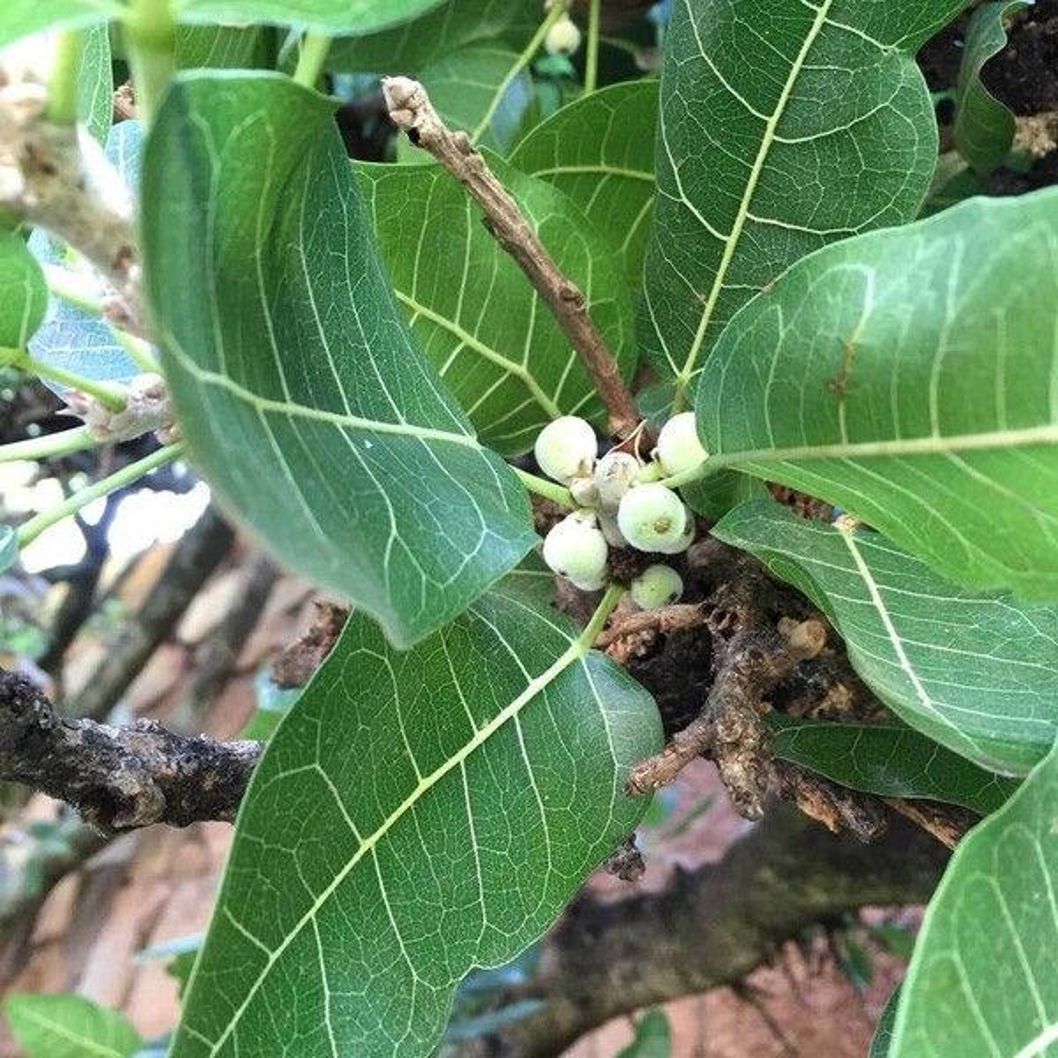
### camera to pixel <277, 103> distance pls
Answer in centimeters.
24

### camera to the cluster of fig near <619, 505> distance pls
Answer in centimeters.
31

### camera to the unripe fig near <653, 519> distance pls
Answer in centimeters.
30

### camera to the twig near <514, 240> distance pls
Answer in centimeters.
30

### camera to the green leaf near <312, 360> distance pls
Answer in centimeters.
26

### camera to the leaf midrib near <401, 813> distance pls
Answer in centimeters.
29

